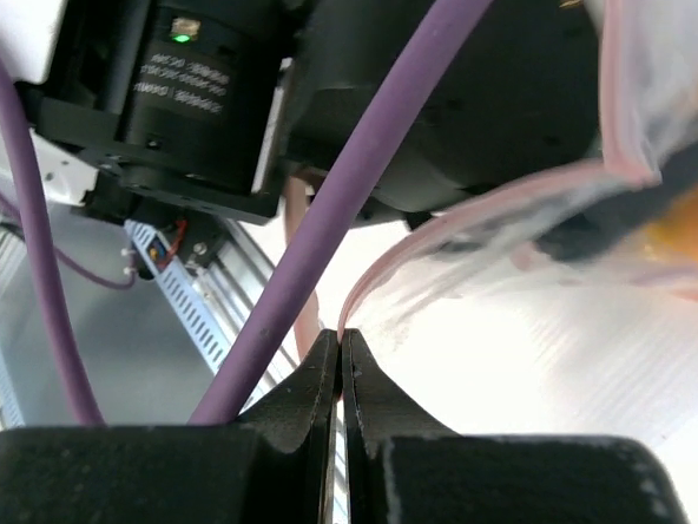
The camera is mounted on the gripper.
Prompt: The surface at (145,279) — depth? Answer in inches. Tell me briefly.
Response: Seen from the camera, the surface at (145,279) lies at a depth of 22.9 in.

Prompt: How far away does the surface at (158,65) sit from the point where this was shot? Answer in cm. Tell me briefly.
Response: Along the camera's viewing axis, the surface at (158,65) is 14.1 cm out.

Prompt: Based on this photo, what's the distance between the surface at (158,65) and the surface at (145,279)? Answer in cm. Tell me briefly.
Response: The estimated distance from the surface at (145,279) to the surface at (158,65) is 49.1 cm.

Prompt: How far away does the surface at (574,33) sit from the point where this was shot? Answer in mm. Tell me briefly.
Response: The range from the camera to the surface at (574,33) is 98 mm.

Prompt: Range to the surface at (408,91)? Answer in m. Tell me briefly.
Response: The surface at (408,91) is at a depth of 0.093 m.

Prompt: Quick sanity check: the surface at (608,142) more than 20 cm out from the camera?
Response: no

